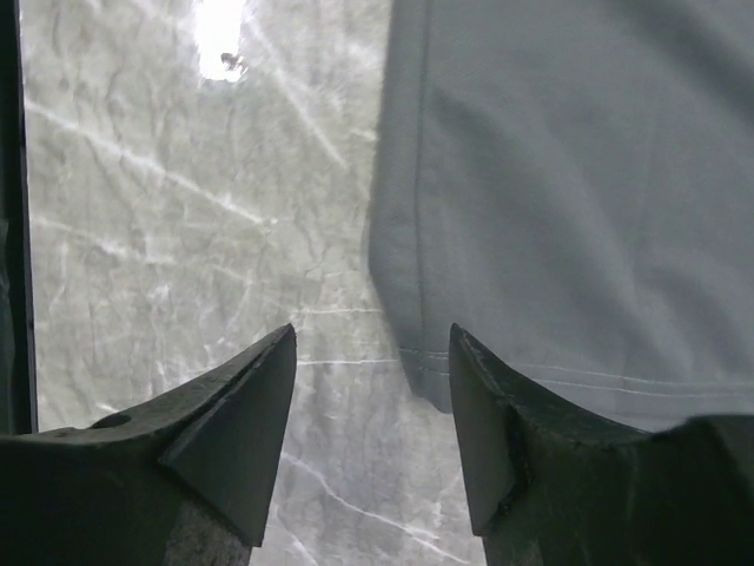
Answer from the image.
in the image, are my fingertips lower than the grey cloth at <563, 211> yes
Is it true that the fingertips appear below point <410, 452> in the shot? no
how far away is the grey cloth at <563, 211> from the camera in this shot 19.8 centimetres
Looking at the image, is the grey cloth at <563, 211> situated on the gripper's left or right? right
